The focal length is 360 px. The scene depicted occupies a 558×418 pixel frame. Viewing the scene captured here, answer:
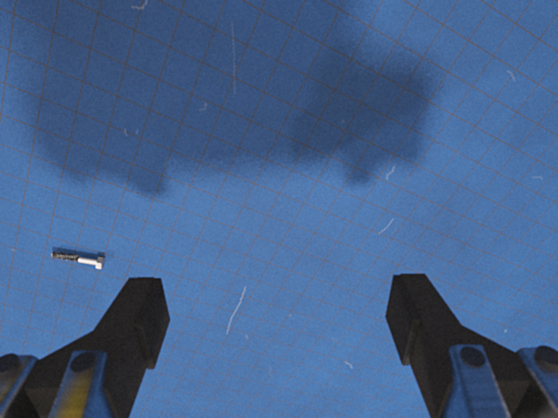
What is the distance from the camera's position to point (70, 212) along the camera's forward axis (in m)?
0.138

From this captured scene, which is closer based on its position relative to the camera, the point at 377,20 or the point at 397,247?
the point at 377,20

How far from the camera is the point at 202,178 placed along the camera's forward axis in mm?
135

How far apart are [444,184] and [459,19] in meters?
0.058

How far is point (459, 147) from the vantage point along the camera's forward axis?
0.446ft

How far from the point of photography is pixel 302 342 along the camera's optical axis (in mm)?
182

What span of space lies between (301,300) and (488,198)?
0.297ft

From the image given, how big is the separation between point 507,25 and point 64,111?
14.7 centimetres

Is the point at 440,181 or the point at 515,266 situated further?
the point at 515,266

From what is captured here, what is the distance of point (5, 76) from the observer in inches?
4.46

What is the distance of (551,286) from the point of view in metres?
0.175

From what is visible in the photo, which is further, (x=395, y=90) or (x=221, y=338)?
(x=221, y=338)

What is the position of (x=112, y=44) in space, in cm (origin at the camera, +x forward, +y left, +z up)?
(11.1, 5.1, 5.0)

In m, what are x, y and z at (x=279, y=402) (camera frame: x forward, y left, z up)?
(0.205, 0.000, -0.109)

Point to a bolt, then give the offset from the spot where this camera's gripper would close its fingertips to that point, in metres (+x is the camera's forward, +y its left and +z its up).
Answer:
[80,259], offset (0.043, 0.078, 0.005)

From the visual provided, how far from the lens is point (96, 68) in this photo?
0.114 m

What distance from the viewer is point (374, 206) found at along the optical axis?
5.75 inches

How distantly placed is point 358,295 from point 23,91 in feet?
0.498
